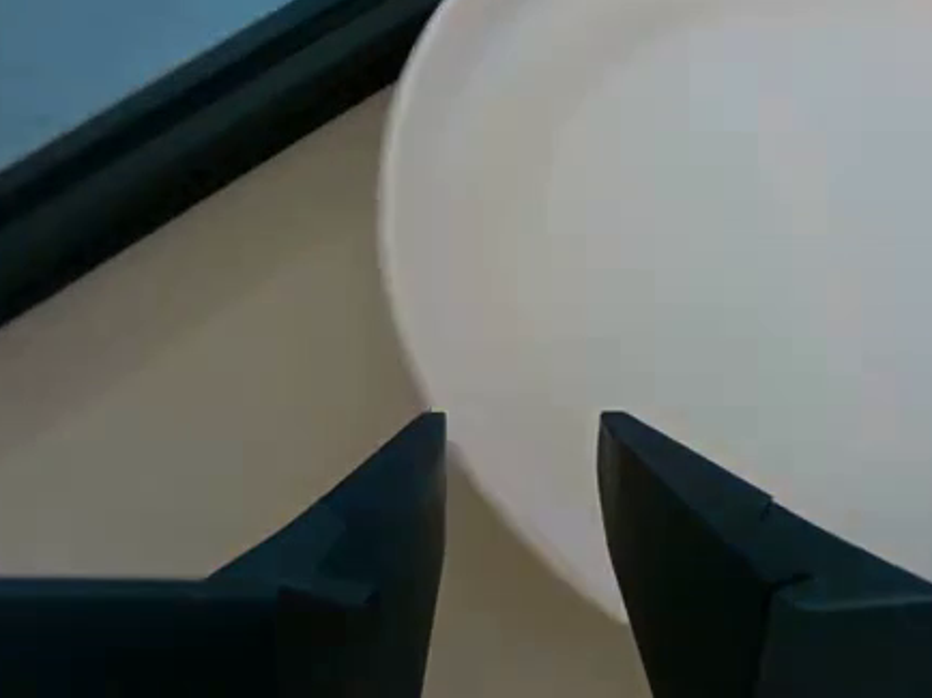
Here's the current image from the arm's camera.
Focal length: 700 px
The side-to-side move that centers the gripper on the plate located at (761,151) is 6.1 cm to the right.
Looking through the wrist camera, the vertical separation between the gripper's forward line and the plate is 3.7 cm up.
